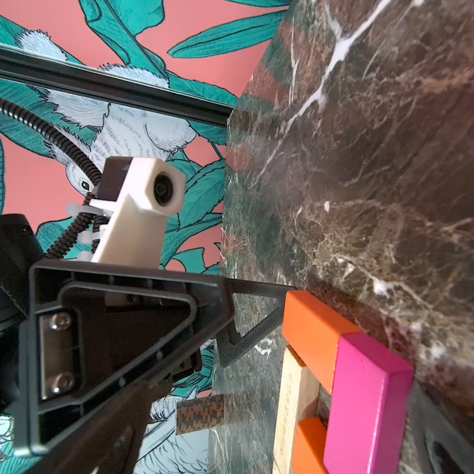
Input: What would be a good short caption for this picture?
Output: Robot gripper beside colourful blocks
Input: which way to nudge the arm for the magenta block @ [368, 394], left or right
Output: right
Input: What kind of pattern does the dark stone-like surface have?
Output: Marbled, with pale veins
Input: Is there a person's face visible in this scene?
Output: No, none is visible
